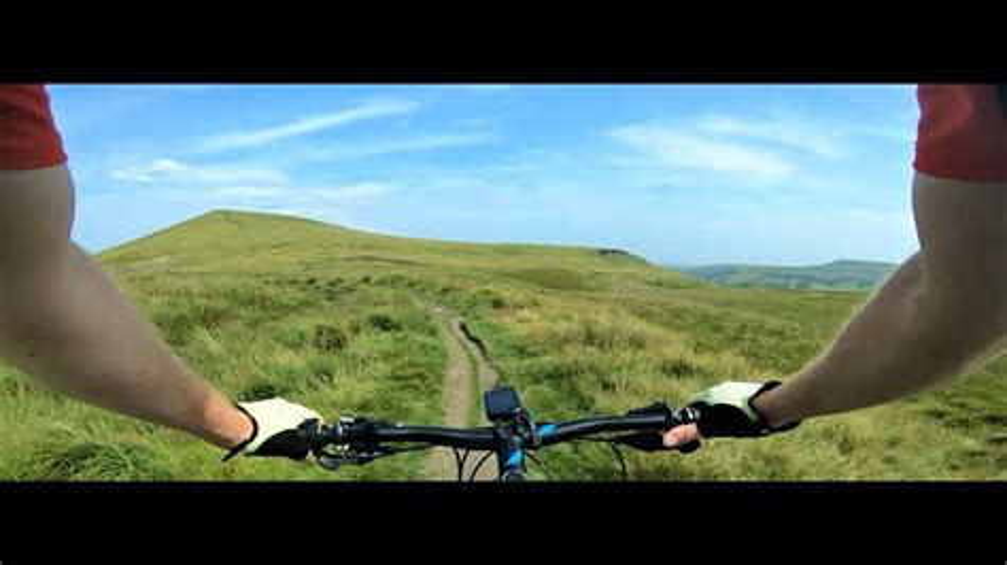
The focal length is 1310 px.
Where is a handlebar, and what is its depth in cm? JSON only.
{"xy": [493, 436], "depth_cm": 228.5}
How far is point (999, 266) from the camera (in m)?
1.713
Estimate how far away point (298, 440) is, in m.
2.253
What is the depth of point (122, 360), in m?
1.901
